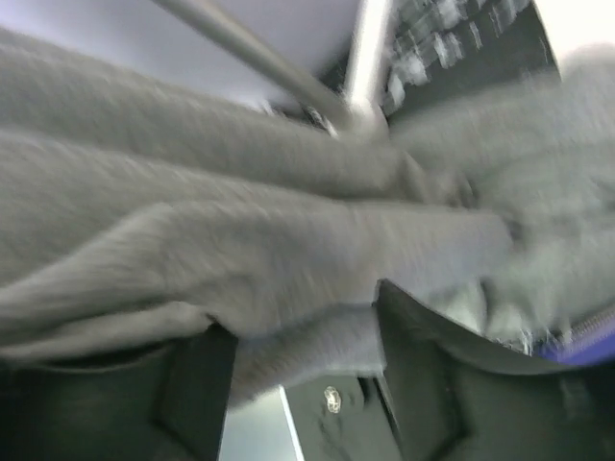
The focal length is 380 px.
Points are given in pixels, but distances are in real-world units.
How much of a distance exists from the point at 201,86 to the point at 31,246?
0.445 meters

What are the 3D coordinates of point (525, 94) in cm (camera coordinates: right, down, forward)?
(16.4, -10.7, 28.5)

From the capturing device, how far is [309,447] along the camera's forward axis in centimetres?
40.5

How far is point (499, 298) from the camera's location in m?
0.276

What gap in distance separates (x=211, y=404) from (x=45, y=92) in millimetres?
101

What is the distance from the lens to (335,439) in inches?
15.13

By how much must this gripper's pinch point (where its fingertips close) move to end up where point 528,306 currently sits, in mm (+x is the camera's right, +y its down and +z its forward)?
(159, 33, 120)

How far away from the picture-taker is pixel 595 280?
0.252 m

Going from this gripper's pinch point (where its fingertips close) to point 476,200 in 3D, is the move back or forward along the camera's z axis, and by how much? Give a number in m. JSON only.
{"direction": "forward", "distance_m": 0.144}

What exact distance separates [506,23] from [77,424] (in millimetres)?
404

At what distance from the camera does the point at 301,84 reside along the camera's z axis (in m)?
0.323

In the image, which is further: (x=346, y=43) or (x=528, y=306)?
(x=346, y=43)

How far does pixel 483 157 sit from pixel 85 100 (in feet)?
0.903

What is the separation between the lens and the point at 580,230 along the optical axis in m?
0.256

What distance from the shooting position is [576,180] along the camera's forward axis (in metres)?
0.259

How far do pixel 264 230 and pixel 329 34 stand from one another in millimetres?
415

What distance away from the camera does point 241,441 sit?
483 mm

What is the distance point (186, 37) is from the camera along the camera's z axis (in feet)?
1.387

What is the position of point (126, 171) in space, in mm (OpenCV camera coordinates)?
(-55, -19, 112)

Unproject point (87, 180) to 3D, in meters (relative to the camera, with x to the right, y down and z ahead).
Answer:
(-0.063, -0.015, 0.105)

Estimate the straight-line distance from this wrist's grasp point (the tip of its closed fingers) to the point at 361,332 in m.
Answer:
0.031

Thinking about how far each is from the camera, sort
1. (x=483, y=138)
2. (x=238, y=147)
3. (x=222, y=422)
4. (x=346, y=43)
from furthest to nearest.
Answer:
(x=346, y=43) > (x=483, y=138) > (x=238, y=147) > (x=222, y=422)

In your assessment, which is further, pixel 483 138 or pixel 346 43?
pixel 346 43

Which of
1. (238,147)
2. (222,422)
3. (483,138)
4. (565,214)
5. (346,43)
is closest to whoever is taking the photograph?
(222,422)

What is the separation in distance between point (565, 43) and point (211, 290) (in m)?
0.332

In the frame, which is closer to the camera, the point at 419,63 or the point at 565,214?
the point at 565,214

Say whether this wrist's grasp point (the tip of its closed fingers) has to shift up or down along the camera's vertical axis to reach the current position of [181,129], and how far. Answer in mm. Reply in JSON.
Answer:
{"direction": "up", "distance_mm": 58}
